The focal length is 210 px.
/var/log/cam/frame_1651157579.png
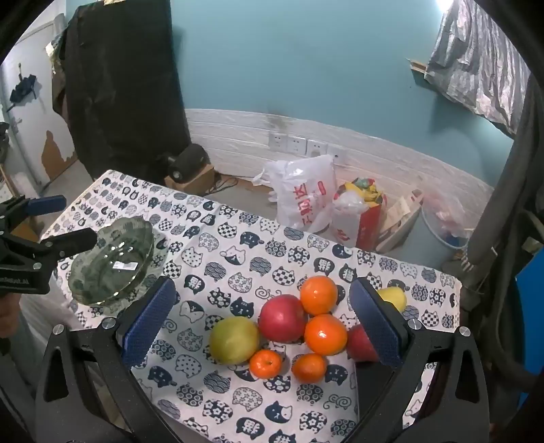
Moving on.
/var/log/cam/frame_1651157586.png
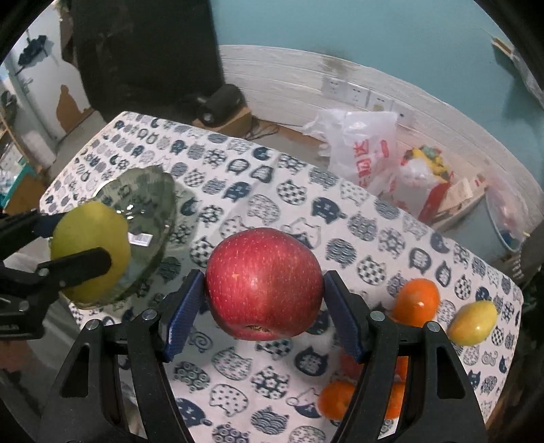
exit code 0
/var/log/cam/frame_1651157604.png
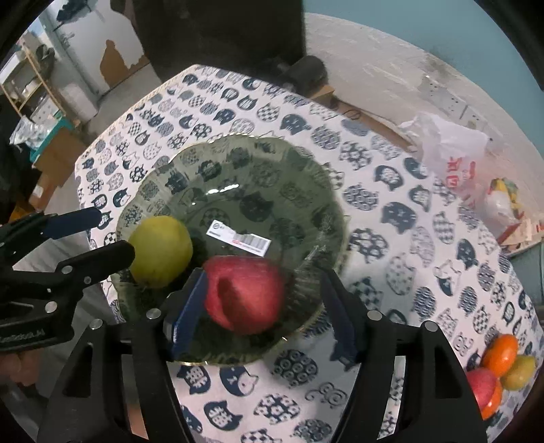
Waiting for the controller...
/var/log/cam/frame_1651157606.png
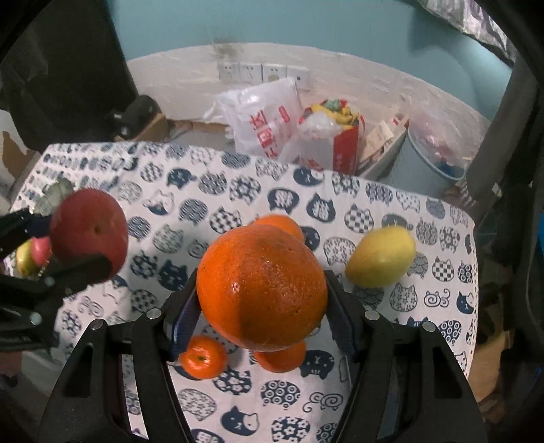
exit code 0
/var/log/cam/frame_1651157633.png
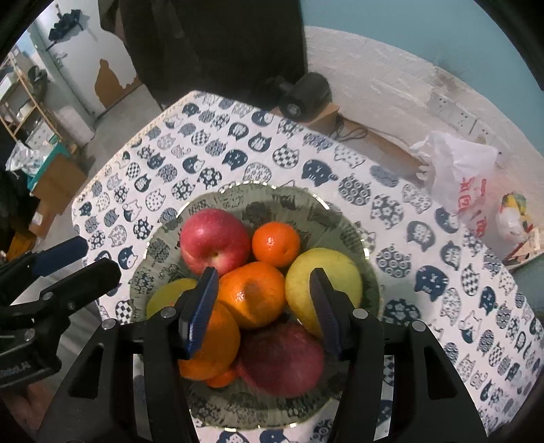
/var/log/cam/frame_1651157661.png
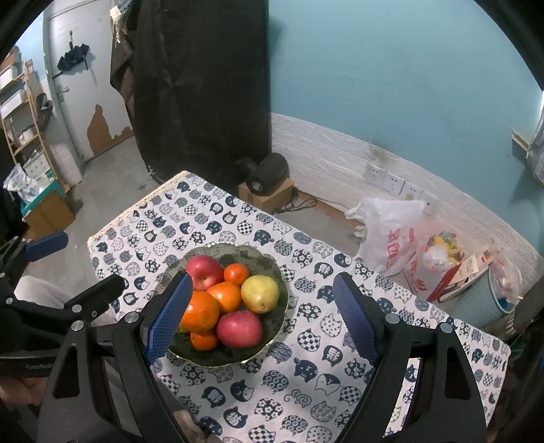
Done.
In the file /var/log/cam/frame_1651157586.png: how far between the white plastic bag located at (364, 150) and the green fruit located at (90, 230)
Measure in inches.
That's roughly 27 inches.
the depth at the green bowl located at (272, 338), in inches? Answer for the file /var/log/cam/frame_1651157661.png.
11 inches or so.
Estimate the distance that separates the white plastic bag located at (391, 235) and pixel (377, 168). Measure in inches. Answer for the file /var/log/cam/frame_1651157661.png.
Somewhere around 11 inches.
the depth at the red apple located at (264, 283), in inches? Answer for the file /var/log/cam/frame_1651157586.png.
It's 4 inches away.
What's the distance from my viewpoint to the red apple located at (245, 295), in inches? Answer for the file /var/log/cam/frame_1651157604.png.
I'd say 5 inches.
